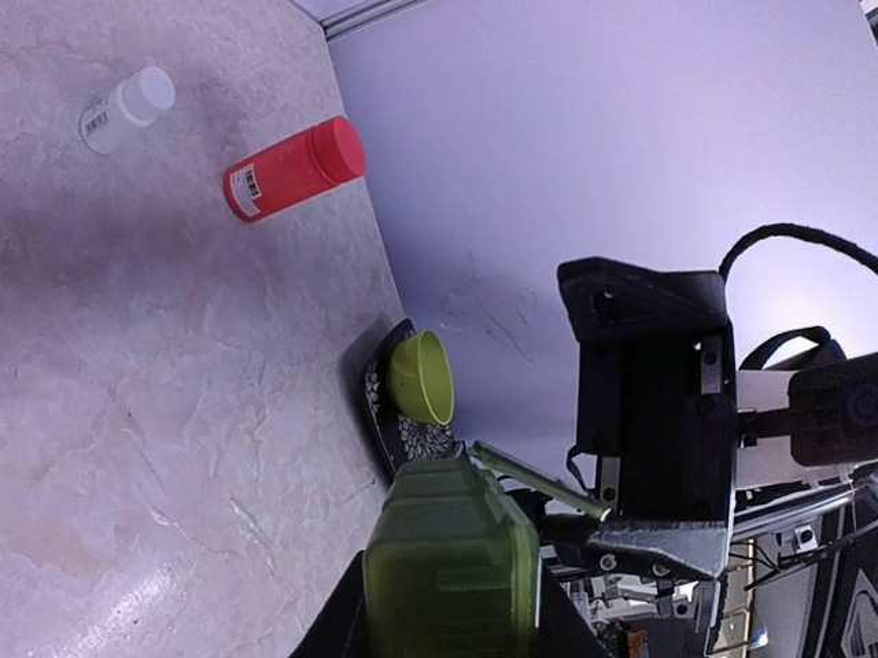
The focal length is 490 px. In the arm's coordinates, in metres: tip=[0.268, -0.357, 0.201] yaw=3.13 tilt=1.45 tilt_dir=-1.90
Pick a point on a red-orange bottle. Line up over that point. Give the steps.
Red-orange bottle: at (324, 156)
Going straight down, the gripper lands at: (40, 562)
Offset right in the image: about 0.010 m
Offset up in the image: about 0.290 m
Image right, in the arm's axes = (cos(yaw), sin(yaw)) = (cos(3.13), sin(3.13)) = (-1.000, 0.012)
Image up, in the arm's axes = (-sin(yaw), cos(yaw)) = (-0.012, -1.000)
Move = offset right * image right + offset up * image up = 0.010 * (-1.000, 0.012) + 0.290 * (-0.012, -1.000) = (-0.013, -0.290) m
Goal = tip + move = (0.268, -0.357) + (-0.013, -0.290) = (0.255, -0.647) m
Length of the move = sqrt((-0.013)^2 + (-0.290)^2) = 0.290 m
Already lined up (within 0.02 m)? 0.290 >= 0.02, so no
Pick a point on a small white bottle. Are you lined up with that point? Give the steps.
Small white bottle: at (141, 96)
Going straight down, the gripper lands at: (40, 562)
Offset right in the image: about -0.101 m (as if seen from straight overhead; perspective puts the point's pixel right of the landing spot)
Offset up in the image: about 0.207 m
Image right, in the arm's axes = (cos(yaw), sin(yaw)) = (cos(3.13), sin(3.13)) = (-1.000, 0.012)
Image up, in the arm's axes = (-sin(yaw), cos(yaw)) = (-0.012, -1.000)
Move = offset right * image right + offset up * image up = -0.101 * (-1.000, 0.012) + 0.207 * (-0.012, -1.000) = (0.099, -0.208) m
Goal = tip + move = (0.268, -0.357) + (0.099, -0.208) = (0.367, -0.565) m
Length of the move = sqrt(0.099^2 + (-0.208)^2) = 0.230 m
Lined up (within 0.02 m)? 0.230 >= 0.02, so no
